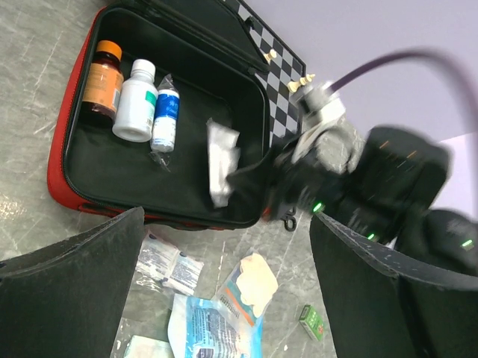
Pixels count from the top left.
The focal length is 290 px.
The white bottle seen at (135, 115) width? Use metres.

The white bottle seen at (135, 115): about 0.041 metres.

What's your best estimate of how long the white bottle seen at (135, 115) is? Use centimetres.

around 10.6 centimetres

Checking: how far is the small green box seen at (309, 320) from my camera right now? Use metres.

0.538 metres or so.

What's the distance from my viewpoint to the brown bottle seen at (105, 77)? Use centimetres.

Looks like 33.2 centimetres.

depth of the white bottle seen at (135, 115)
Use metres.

Estimated at 0.351 metres.

